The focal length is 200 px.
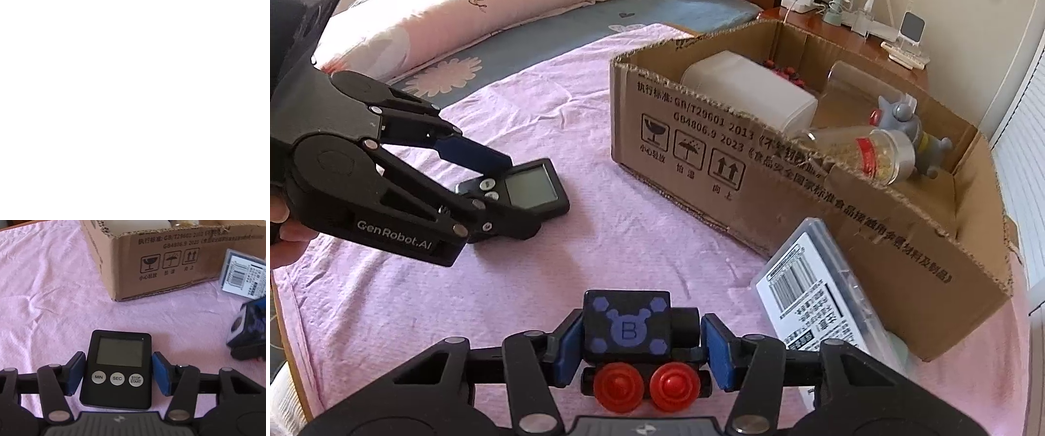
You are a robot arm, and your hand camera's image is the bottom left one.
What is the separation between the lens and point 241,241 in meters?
0.209

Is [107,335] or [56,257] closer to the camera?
[107,335]

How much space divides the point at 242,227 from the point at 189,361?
166mm

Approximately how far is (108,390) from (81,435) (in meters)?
0.090

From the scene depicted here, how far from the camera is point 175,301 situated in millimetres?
221

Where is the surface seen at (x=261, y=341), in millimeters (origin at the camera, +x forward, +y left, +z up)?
(149, -109, -14)

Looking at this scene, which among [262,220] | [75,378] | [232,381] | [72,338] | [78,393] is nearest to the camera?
[232,381]

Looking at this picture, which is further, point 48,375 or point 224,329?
point 224,329

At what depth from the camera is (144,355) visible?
15.7 cm

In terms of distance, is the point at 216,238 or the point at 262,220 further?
the point at 262,220

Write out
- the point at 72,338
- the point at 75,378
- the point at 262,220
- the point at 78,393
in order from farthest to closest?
the point at 262,220
the point at 72,338
the point at 78,393
the point at 75,378

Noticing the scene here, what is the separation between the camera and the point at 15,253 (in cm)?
26.8

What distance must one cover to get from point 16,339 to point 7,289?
0.276 ft

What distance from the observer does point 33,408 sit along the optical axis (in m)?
0.138

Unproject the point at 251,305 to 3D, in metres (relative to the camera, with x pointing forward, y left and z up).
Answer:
(0.170, -0.113, 0.018)

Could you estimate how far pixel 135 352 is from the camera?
0.158 metres

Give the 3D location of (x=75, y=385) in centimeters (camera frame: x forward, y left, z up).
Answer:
(11.7, 3.4, -3.6)

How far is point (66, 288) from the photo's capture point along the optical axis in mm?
223

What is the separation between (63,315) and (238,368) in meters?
0.179

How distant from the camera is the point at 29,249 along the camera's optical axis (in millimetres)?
274

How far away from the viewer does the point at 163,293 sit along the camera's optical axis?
22.7cm

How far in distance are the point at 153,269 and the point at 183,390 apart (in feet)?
0.464
